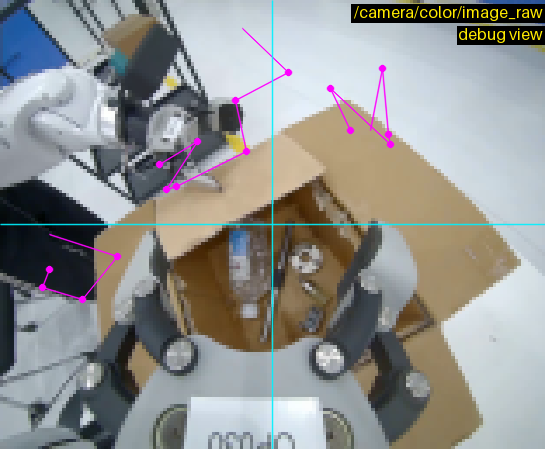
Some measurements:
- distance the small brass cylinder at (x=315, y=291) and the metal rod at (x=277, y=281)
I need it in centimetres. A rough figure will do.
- I get 7 centimeters.
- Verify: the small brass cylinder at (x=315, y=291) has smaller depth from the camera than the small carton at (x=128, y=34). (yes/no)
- yes
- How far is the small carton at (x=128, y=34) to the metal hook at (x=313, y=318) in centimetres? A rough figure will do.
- ~110 centimeters
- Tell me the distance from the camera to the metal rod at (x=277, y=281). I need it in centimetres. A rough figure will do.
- It's about 36 centimeters away.
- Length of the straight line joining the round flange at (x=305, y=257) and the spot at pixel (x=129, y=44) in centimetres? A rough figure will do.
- Straight line: 101 centimeters.
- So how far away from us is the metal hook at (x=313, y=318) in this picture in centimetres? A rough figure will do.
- 33 centimeters or so.
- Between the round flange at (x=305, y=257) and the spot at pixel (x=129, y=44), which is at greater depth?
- The spot at pixel (x=129, y=44) sits farther back.
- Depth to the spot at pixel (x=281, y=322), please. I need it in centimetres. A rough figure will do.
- Its depth is about 35 centimeters.
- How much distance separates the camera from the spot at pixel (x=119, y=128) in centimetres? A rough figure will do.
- It's 26 centimeters away.
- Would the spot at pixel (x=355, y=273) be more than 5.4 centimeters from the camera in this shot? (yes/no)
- yes
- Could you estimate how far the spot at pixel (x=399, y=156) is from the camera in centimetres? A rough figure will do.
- 25 centimeters.
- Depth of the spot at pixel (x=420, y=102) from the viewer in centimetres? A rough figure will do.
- Looks like 128 centimeters.
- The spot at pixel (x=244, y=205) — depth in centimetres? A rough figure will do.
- Approximately 27 centimeters.
